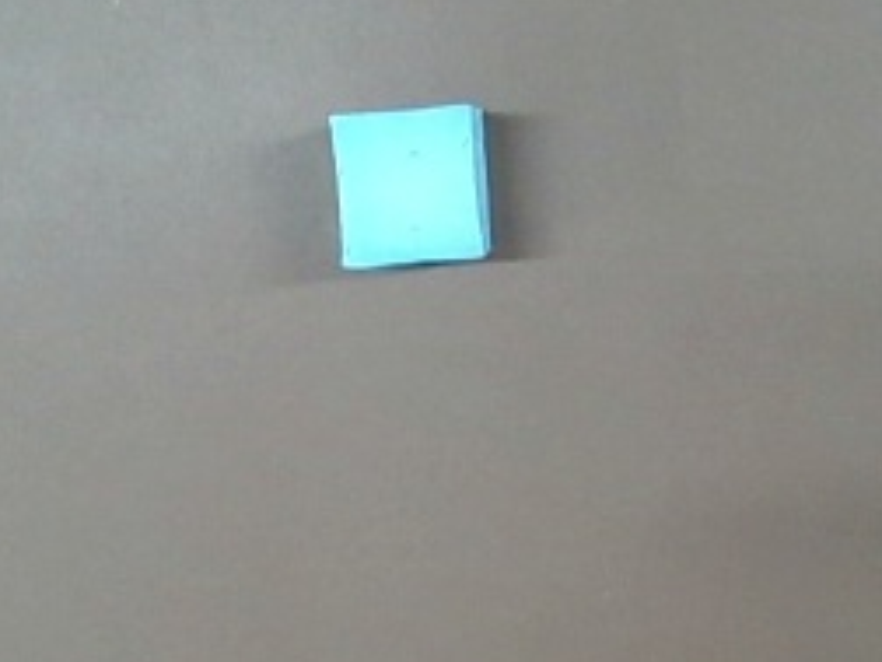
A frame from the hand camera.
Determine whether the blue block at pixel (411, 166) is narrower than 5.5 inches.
Yes
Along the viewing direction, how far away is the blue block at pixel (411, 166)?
22 inches
